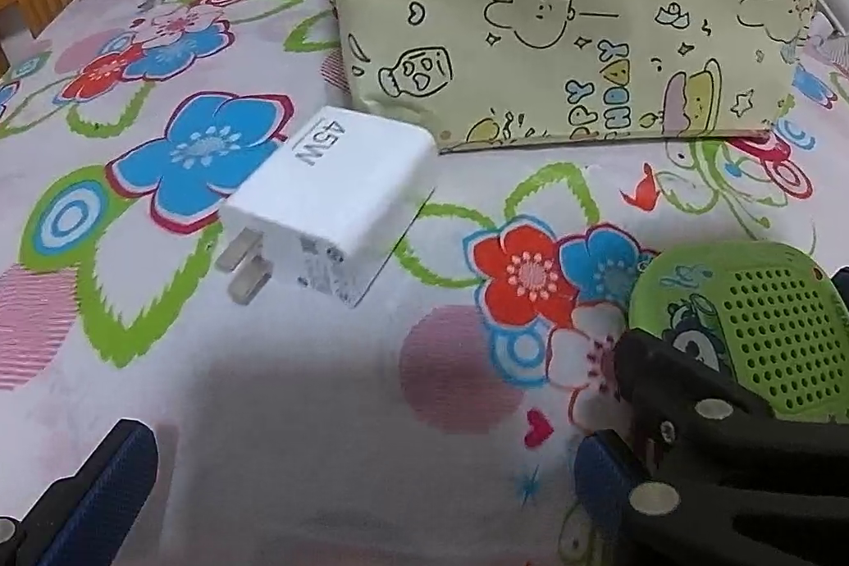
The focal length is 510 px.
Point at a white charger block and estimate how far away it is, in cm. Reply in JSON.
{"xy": [323, 213], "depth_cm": 13.6}
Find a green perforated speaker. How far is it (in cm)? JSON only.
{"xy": [751, 309], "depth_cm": 11.5}
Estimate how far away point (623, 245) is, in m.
0.15
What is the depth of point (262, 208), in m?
0.14
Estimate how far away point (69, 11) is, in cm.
40.7
